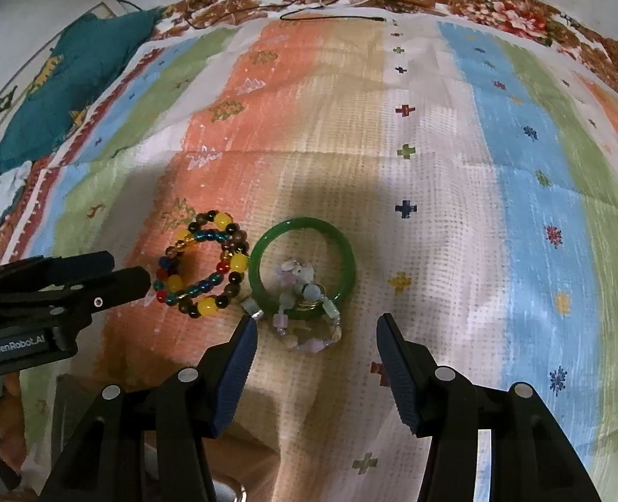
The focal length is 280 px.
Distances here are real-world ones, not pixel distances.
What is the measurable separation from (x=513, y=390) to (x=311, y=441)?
0.408 ft

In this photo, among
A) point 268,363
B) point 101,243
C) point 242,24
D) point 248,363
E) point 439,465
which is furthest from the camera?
point 242,24

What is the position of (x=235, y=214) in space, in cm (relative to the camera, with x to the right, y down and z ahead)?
(-6.0, -2.9, 21.8)

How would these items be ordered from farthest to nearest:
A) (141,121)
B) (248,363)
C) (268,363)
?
(141,121)
(268,363)
(248,363)

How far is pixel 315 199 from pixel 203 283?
10.5 cm

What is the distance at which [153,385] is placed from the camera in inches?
6.62

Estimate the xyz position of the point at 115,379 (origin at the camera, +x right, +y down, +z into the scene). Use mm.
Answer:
(-163, 105, 170)

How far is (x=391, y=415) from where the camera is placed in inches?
5.31

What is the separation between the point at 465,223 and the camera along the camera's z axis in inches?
7.08

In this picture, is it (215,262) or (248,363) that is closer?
(248,363)

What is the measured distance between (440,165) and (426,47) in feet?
0.87

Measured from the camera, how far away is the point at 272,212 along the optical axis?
0.21 meters

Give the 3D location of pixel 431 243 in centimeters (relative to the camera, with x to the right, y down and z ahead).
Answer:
(8.5, -0.5, 18.0)

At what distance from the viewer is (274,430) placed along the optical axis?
0.483 feet

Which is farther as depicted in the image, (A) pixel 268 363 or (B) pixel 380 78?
(B) pixel 380 78

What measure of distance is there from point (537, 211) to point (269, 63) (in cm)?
37.0

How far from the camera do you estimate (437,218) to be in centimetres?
18.6

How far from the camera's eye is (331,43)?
329 mm

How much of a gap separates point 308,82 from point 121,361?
0.34 m

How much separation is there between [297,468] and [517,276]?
197 mm

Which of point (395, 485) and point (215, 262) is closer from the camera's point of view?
point (395, 485)

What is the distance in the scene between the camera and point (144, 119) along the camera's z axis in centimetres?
32.0

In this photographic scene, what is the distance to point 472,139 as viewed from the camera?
8.26 inches
